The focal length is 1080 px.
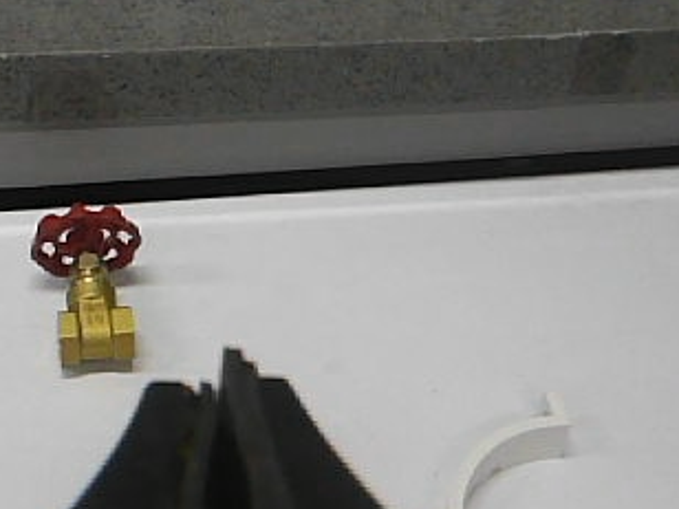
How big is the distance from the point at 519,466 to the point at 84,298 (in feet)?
0.652

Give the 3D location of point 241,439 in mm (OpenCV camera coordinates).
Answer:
(-10, 18, 107)

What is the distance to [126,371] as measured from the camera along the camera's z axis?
47.7 cm

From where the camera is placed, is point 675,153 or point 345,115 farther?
point 675,153

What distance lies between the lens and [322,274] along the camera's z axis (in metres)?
0.543

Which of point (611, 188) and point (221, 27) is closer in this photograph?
point (221, 27)

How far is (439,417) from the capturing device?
1.572 feet

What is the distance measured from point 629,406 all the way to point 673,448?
2.5 cm

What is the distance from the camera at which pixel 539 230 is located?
58.9 cm

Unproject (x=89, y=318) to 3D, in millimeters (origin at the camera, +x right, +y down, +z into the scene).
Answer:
(-110, 28, 469)

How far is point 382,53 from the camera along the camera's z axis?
0.537m

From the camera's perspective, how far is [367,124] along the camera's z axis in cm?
58.4

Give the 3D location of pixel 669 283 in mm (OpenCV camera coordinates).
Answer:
(163, 14, 566)

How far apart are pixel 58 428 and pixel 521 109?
29.7 cm

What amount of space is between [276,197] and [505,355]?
15.5 centimetres

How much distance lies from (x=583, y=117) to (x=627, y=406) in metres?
0.188

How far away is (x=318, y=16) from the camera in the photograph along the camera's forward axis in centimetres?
55.0

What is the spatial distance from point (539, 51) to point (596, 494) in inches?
8.73

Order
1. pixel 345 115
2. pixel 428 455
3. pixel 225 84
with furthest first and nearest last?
pixel 345 115
pixel 225 84
pixel 428 455

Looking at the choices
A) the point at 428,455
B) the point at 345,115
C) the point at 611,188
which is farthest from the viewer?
the point at 611,188

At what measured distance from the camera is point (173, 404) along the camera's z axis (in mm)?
116

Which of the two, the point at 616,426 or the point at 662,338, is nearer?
the point at 616,426

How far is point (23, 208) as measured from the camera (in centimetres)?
56.6
